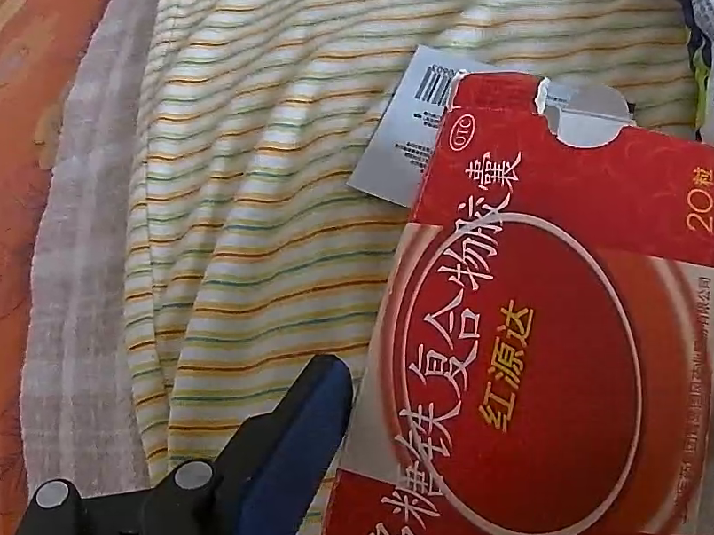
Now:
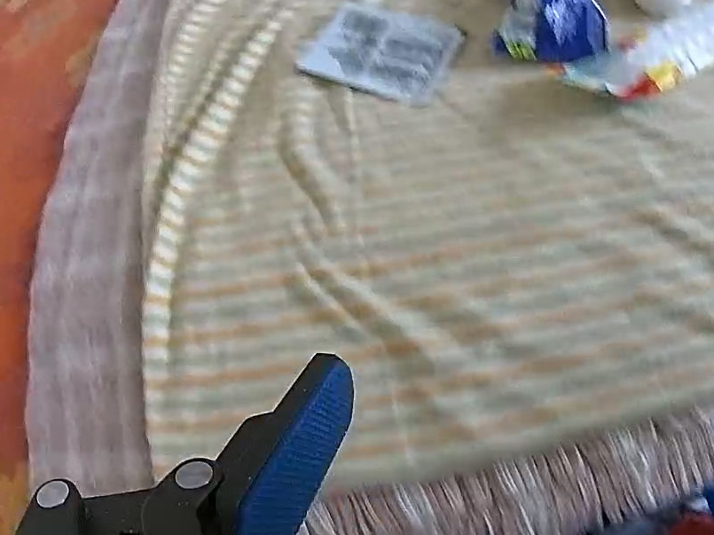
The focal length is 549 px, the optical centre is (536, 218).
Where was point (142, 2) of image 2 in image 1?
[120, 36]
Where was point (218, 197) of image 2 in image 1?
hidden
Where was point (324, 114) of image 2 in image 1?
hidden
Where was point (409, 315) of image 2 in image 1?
out of view
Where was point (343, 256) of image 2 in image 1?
out of view
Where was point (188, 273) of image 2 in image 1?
out of view
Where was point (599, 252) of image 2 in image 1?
out of view
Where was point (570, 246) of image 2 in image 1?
out of view
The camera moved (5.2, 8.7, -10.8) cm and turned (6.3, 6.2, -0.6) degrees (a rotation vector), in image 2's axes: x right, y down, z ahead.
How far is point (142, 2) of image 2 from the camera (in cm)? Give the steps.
Same point in image 1: (120, 36)
Lens distortion: too large to triangulate
Depth ≈ 31.4 cm
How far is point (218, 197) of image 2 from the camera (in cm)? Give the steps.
Same point in image 1: hidden, so can't triangulate
Depth ≈ 22.5 cm
